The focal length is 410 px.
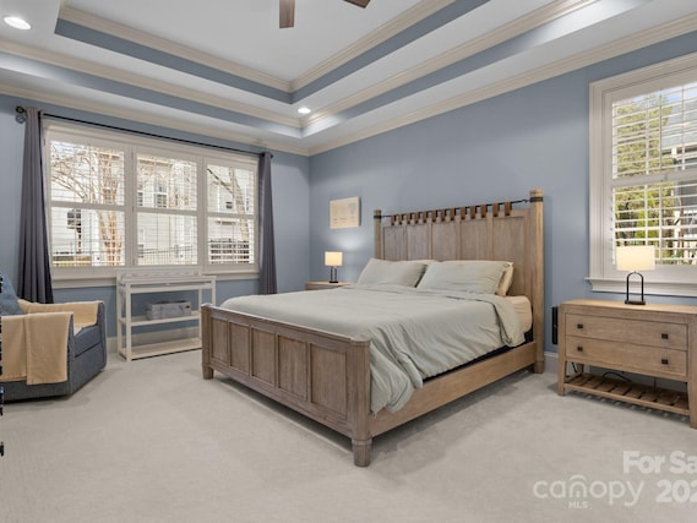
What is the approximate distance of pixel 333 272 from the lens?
214 inches

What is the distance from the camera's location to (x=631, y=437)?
7.45 feet

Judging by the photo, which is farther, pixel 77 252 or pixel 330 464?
pixel 77 252

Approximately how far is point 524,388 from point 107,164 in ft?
15.4

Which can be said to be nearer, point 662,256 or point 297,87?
point 662,256

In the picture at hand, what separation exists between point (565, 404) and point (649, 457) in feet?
2.40

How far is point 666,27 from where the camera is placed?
113 inches

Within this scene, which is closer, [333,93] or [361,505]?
[361,505]

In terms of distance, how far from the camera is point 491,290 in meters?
3.42

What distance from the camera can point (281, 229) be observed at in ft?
19.4

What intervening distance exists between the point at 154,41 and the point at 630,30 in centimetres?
397

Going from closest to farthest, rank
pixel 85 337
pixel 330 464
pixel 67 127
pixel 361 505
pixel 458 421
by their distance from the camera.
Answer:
pixel 361 505, pixel 330 464, pixel 458 421, pixel 85 337, pixel 67 127

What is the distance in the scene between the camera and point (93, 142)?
4.37 metres

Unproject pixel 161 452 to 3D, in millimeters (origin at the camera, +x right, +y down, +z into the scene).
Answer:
(-1004, 1026, 2208)

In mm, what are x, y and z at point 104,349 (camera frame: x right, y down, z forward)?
(-2176, 789, 3691)

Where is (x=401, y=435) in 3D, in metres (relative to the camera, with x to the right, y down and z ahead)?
(0.31, 1.01, 2.36)

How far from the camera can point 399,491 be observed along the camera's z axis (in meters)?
1.81

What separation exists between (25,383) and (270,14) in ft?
11.1

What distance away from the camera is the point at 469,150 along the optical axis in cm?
415

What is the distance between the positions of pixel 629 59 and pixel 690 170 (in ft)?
3.27

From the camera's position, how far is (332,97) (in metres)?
4.66

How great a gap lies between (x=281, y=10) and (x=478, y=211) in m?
2.46

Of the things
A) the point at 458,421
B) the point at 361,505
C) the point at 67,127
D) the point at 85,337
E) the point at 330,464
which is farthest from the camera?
the point at 67,127
